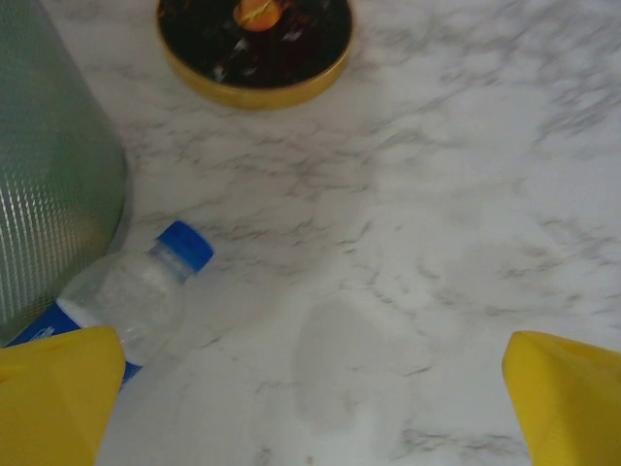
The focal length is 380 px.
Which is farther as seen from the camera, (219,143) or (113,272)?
(219,143)

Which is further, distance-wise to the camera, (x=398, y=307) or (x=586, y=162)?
(x=586, y=162)

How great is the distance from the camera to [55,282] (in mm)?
198

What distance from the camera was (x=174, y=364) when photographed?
0.732ft

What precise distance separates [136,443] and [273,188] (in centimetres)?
17.3

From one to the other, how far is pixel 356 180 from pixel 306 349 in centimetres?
12.3

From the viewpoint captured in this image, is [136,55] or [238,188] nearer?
[238,188]

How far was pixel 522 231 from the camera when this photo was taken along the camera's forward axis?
0.27 meters

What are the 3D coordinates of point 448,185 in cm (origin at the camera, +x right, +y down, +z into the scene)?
(10.3, -3.3, 27.9)

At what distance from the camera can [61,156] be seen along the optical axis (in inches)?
6.45

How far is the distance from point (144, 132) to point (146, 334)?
0.15 m

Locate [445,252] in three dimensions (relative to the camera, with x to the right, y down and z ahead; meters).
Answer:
(0.094, 0.015, 0.261)

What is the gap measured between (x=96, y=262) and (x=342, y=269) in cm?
14.4

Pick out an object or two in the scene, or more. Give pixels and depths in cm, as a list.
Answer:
- bin (49, 164): 15.7 cm
- bottle (130, 291): 19.5 cm
- table (437, 194): 27.6 cm

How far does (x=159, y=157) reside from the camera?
0.27 meters

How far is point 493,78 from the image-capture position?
1.043 feet

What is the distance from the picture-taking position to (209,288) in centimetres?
24.0

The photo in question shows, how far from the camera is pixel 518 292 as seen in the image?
0.26m
